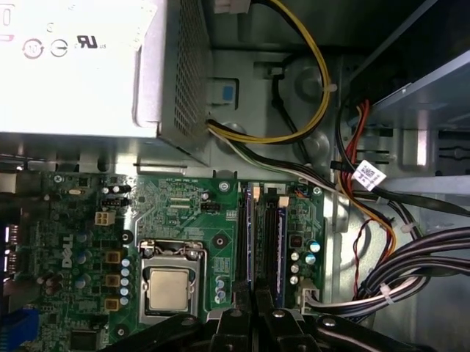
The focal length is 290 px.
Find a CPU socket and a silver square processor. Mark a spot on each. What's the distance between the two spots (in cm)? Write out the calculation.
CPU socket: at (173, 265), depth ~ 22.2 cm
Silver square processor: at (169, 284), depth ~ 22.2 cm
Gap across the image ~ 1.4 cm
Depth gap = 22.2 - 22.2 = 0.0 cm
Total distance = sqrt(gap across the image**2 + depth gap**2) = sqrt(1.4**2 + 0.0**2) = 1.4 cm
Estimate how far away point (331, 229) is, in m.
0.235
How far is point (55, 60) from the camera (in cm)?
8.9
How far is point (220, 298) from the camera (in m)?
0.224
